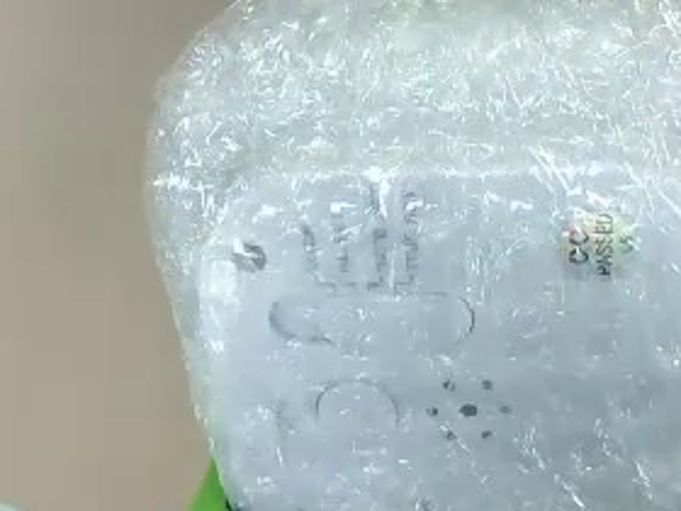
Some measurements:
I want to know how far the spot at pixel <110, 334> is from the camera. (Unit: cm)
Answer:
I'd estimate 44.6 centimetres.
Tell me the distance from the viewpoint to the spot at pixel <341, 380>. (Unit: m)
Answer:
I'd estimate 0.107 metres.
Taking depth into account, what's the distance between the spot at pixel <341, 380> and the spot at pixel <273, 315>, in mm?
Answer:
Approximately 12 millimetres.
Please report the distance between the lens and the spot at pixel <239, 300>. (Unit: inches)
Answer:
The spot at pixel <239, 300> sits about 4.1 inches away.
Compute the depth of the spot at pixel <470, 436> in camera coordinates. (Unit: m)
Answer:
Close to 0.109 metres.
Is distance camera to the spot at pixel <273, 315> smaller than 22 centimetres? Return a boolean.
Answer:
true
